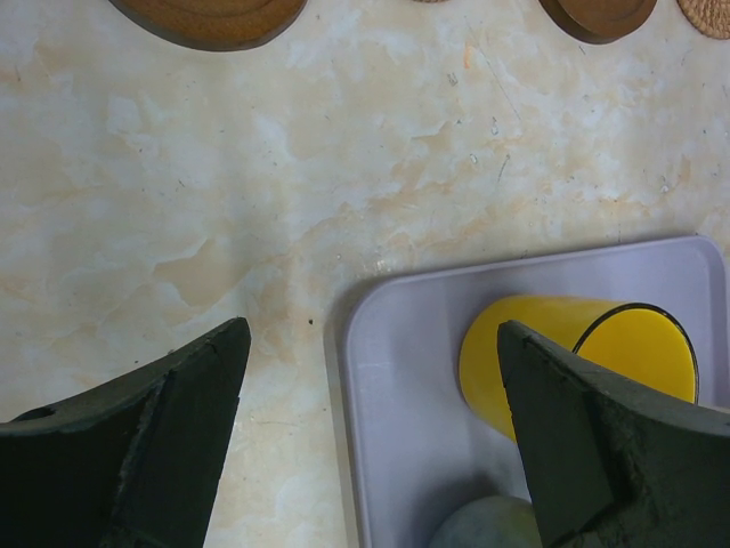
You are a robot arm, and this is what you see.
Input: Any idea how far the yellow cup at [535, 313] is from the spot at pixel [396, 137]?
[A] 19.7 inches [B] 9.6 inches [C] 40.3 inches [D] 4.7 inches
Output: [D] 4.7 inches
Input: Q: distance between the spot at pixel [455, 448] and the spot at pixel [114, 280]?
[A] 28.0 inches [B] 15.0 inches [C] 8.0 inches
Output: [C] 8.0 inches
Input: I'd like the distance from the camera to the spot at pixel [381, 272].
[A] 9.7 inches [B] 5.5 inches
Output: [A] 9.7 inches
Input: In terms of depth, which comes first from the camera: the yellow cup at [535, 313] or the spot at pixel [559, 200]?
[A] the spot at pixel [559, 200] [B] the yellow cup at [535, 313]
Output: [B] the yellow cup at [535, 313]
Input: Compute the depth of the spot at pixel [88, 279] in camera coordinates.
[A] 4.9 inches [B] 3.1 inches [C] 12.0 inches [D] 7.7 inches
Output: [D] 7.7 inches
Input: Which one's nearer, the spot at pixel [114, 280] or the spot at pixel [396, 137]?
[A] the spot at pixel [114, 280] [B] the spot at pixel [396, 137]
Output: [A] the spot at pixel [114, 280]
